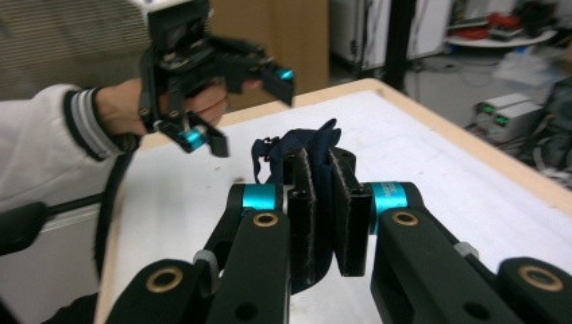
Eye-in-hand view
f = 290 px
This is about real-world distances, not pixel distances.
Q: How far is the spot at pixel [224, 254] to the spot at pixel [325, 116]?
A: They're about 52.2 centimeters apart.
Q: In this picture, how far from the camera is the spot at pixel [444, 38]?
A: That's 240.1 centimeters.
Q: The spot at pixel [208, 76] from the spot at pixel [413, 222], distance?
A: Estimated: 23.9 centimeters.
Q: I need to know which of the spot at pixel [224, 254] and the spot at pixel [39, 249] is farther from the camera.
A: The farther one is the spot at pixel [39, 249].
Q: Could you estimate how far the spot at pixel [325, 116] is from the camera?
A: 57.4 centimeters.
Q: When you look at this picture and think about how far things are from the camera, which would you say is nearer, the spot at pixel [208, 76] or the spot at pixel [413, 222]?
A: The spot at pixel [413, 222] is the nearer one.
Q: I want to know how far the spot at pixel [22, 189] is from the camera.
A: The depth is 32.7 centimeters.
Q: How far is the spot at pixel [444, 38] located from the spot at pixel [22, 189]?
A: 282.8 centimeters
